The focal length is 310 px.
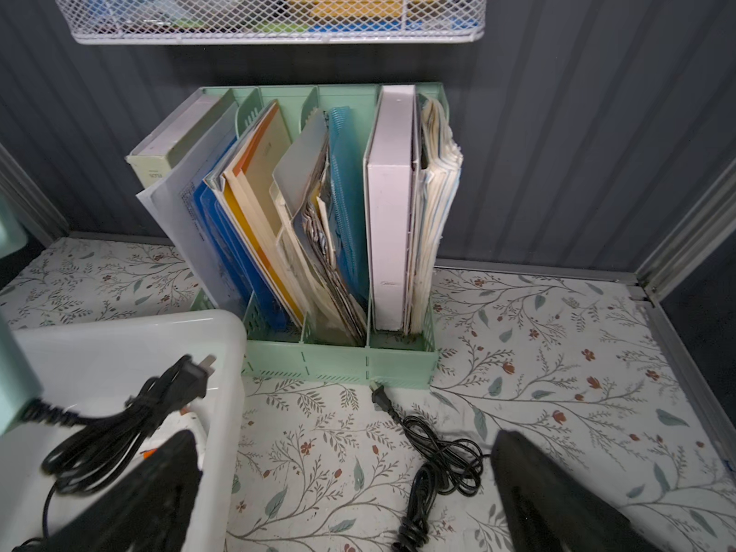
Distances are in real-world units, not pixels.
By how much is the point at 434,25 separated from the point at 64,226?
86.4 cm

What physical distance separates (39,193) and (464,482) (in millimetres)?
924

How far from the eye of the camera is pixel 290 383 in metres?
0.437

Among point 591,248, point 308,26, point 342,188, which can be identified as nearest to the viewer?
point 308,26

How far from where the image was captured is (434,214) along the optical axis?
31.2 cm

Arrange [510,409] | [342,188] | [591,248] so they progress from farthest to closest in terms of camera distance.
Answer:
[591,248]
[510,409]
[342,188]

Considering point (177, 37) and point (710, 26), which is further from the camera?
point (710, 26)

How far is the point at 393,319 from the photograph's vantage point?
1.483ft

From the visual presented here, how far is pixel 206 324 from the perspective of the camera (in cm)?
35.7

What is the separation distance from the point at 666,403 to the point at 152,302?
0.782 metres

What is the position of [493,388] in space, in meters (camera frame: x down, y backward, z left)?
(0.143, -0.436, -0.170)

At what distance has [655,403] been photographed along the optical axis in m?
0.422

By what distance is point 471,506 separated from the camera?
1.155 ft

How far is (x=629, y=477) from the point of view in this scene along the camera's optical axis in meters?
0.370

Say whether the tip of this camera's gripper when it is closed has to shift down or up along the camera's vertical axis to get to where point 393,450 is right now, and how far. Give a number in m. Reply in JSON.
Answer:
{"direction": "down", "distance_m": 0.150}

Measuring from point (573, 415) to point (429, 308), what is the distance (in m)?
0.218

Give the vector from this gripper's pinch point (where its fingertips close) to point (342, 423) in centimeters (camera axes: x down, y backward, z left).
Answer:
(13.0, -30.8, 2.9)

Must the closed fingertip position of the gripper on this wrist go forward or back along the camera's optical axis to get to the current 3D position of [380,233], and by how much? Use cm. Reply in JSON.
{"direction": "forward", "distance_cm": 24.4}

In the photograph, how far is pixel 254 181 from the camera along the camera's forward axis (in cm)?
32.4

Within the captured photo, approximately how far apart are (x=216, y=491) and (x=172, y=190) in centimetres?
26.6

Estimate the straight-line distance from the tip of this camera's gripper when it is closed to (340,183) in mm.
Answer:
280

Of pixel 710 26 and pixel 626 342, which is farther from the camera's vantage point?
pixel 626 342

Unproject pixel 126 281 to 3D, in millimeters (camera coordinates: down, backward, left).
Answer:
(10, -563, 462)

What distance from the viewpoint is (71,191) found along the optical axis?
2.002 ft

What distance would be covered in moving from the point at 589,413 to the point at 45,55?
90.1 cm

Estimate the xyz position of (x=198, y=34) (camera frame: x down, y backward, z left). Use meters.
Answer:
(-0.210, -0.275, 0.158)
